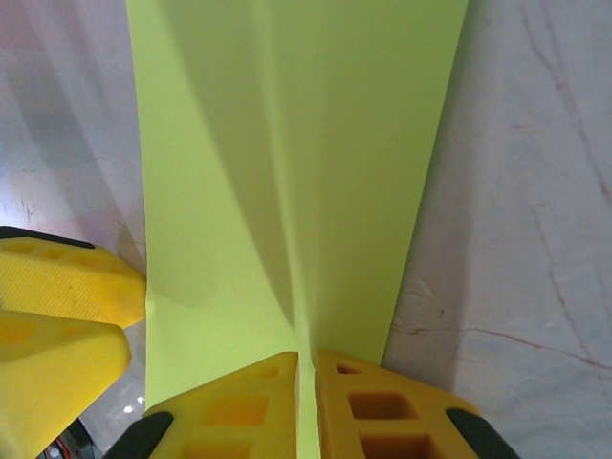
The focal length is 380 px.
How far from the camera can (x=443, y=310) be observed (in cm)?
6.7

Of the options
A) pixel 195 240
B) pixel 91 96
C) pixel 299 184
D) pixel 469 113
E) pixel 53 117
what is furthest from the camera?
pixel 53 117

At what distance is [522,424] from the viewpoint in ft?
0.208

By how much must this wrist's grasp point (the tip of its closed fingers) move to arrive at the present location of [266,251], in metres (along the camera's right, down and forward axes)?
(-0.010, -0.030, 0.001)

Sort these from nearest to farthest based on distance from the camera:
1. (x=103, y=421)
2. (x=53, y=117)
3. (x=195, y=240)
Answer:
(x=195, y=240), (x=53, y=117), (x=103, y=421)

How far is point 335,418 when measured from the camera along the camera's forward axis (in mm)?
62

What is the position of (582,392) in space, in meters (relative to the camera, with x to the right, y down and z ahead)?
(0.042, 0.024, 0.056)

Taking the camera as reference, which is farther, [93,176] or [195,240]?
[93,176]

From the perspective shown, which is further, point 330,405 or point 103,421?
point 103,421

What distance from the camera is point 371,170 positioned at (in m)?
0.068

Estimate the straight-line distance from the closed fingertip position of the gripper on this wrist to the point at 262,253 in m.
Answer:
0.031

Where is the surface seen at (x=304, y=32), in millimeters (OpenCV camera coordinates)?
(1, -37, 70)

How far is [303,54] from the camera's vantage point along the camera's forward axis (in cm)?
7.1

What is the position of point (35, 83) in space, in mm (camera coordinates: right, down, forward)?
(-122, -68, 171)

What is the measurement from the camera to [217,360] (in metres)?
0.126

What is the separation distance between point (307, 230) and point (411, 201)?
0.082ft

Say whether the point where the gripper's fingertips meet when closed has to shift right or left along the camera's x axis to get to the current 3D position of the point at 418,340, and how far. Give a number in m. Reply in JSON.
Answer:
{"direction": "right", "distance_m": 0.021}

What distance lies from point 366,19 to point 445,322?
5.4 centimetres

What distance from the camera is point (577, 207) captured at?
50mm

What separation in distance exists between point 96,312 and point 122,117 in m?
0.076

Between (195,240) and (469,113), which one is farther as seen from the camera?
(195,240)

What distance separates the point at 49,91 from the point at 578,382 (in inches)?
8.02

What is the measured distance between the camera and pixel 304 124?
75 mm

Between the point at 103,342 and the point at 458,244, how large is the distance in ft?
0.337

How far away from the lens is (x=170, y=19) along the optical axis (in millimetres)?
94

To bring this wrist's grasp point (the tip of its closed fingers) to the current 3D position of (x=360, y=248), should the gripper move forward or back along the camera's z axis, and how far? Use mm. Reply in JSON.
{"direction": "back", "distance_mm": 18}
